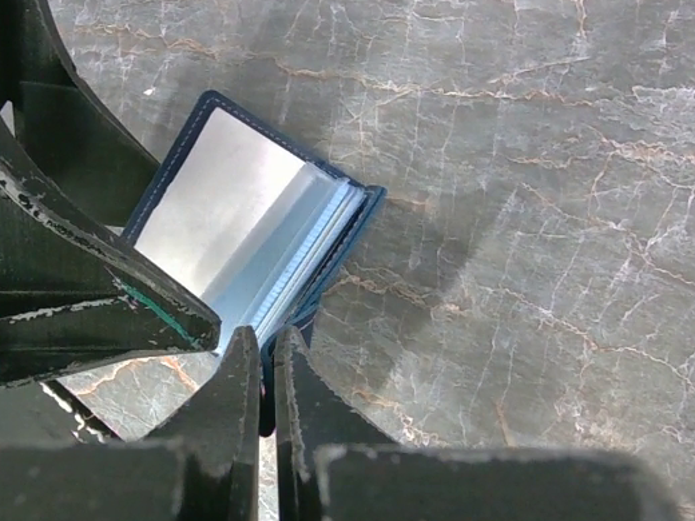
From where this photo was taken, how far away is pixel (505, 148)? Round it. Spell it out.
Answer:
Twenty-four centimetres
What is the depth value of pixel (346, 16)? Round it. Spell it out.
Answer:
Twenty-seven centimetres
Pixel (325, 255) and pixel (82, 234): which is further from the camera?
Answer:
Pixel (325, 255)
